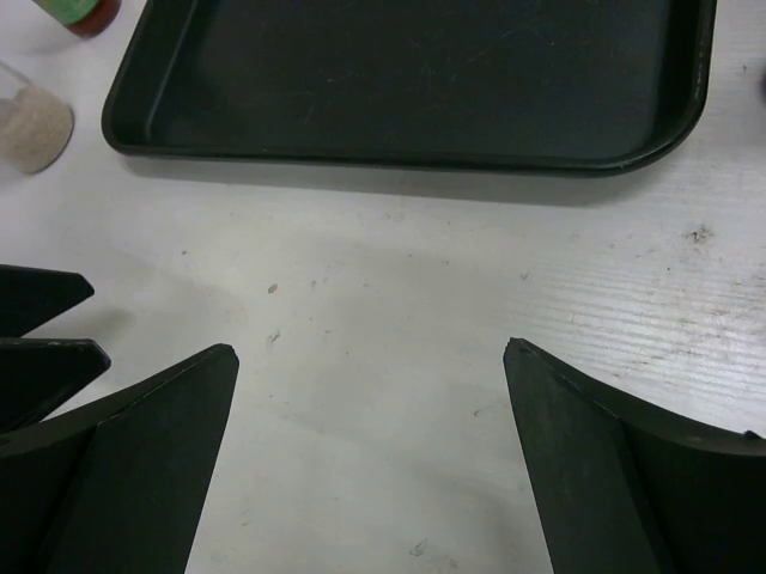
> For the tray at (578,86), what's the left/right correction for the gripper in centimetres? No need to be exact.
10 centimetres to the right
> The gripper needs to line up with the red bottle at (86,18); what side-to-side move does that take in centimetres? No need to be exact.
23 centimetres to the left
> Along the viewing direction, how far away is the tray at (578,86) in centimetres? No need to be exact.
22 centimetres
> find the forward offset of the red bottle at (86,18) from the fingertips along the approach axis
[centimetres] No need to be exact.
32 centimetres
